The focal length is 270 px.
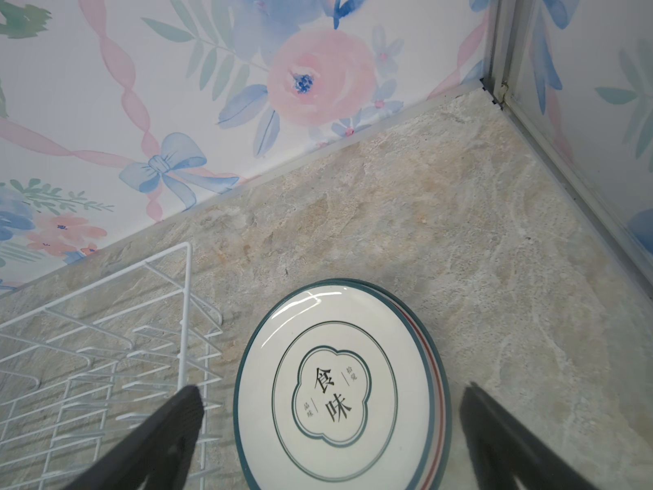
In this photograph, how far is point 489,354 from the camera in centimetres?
23.7

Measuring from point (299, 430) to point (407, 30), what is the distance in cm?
43.0

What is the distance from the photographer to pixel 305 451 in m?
0.231

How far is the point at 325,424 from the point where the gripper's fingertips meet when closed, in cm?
16.9

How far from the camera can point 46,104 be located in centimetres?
34.2

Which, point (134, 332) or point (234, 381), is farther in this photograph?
point (134, 332)

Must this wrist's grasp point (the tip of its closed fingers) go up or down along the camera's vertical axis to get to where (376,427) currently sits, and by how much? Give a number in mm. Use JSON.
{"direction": "down", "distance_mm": 88}

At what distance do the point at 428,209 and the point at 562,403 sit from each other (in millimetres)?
198

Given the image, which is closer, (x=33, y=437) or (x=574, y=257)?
(x=574, y=257)

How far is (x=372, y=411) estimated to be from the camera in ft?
0.744

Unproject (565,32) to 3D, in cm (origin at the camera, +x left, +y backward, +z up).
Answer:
(-24.4, -27.6, 20.3)

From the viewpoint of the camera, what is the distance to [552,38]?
0.962 ft

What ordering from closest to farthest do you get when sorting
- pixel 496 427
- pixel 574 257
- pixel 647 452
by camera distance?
pixel 496 427 < pixel 647 452 < pixel 574 257

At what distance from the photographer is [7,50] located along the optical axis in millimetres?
296

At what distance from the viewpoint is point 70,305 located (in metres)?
0.490

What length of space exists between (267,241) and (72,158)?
0.307m

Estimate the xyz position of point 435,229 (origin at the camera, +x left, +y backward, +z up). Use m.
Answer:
(-0.121, -0.303, 0.016)

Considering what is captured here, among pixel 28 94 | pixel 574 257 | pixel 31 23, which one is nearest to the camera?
pixel 574 257

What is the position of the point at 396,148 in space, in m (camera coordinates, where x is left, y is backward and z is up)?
(-0.094, -0.371, 0.122)

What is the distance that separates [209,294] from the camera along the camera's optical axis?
0.384 m

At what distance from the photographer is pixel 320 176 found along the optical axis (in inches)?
15.77

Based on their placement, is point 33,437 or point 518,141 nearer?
point 518,141

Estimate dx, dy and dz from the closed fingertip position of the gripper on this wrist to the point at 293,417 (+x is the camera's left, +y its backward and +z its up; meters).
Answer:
(0.031, -0.153, -0.095)

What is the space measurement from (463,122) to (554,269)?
0.200 meters

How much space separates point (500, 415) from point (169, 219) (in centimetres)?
55.0

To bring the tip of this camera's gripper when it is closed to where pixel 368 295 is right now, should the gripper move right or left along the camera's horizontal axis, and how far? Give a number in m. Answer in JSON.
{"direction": "right", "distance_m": 0.039}

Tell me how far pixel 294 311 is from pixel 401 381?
4.66 inches
